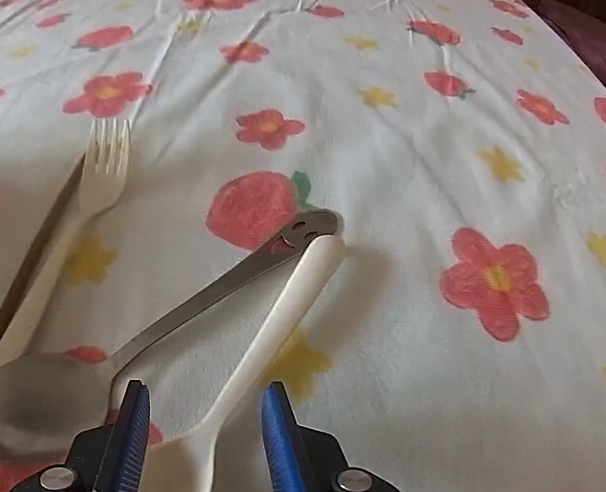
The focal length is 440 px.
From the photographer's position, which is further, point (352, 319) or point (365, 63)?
point (365, 63)

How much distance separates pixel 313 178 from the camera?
8.24 inches

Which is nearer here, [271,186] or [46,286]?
[46,286]

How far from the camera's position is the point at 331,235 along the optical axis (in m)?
0.187

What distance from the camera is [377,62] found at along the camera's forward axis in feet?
0.962

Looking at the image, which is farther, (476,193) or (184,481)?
(476,193)

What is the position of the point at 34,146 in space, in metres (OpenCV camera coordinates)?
(-0.149, -0.061, 0.215)

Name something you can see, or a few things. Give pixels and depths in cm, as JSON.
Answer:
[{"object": "white fork", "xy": [103, 182], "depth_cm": 19.7}, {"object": "metal spoon", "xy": [101, 385], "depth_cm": 13.5}, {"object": "white spoon", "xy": [208, 435], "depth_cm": 13.0}]

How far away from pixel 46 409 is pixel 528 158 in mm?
275

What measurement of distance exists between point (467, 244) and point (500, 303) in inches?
1.24

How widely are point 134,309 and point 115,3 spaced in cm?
35.6

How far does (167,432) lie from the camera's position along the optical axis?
12.9 cm

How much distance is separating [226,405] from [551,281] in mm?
155

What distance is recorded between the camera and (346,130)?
0.236 metres

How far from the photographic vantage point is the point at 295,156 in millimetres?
218

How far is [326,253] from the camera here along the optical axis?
0.177 m

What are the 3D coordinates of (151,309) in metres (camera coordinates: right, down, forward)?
(-0.056, 0.023, 0.157)

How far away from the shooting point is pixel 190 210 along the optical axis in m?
0.190
